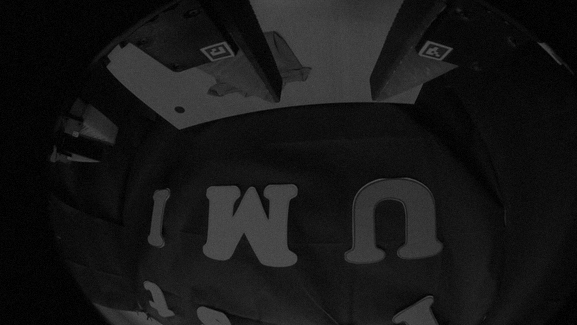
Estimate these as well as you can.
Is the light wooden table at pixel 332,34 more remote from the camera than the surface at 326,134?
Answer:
No
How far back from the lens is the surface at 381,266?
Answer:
Approximately 387 mm
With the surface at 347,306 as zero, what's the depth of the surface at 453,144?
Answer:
Approximately 93 mm
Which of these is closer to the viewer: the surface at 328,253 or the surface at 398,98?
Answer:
The surface at 328,253
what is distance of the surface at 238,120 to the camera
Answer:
Approximately 718 mm
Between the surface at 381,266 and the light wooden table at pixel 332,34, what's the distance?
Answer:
Approximately 691 mm
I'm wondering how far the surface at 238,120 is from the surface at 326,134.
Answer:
Approximately 357 mm
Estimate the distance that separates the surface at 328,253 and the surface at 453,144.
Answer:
Approximately 566 mm
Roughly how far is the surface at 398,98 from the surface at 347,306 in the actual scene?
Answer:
Approximately 784 mm
